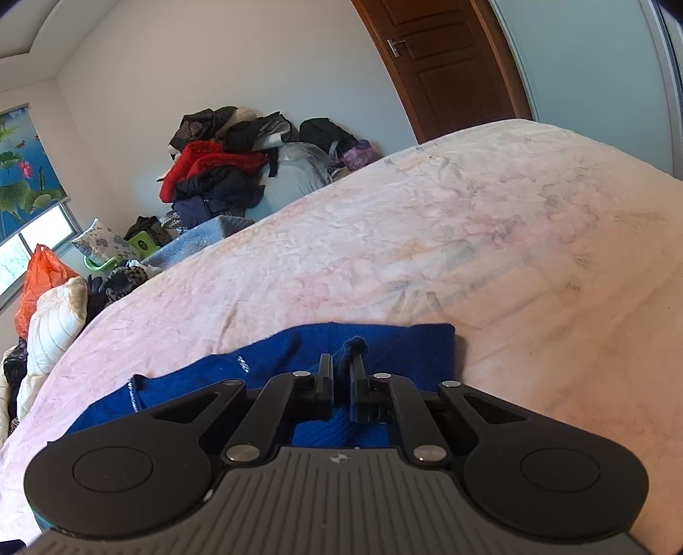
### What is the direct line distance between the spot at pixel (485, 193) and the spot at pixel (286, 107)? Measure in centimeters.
209.7

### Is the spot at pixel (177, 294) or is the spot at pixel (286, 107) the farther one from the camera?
spot at pixel (286, 107)

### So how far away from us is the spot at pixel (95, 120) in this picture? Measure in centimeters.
196.4

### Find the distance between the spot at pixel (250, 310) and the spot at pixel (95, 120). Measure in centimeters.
306.8

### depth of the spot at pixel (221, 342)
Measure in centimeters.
31.8

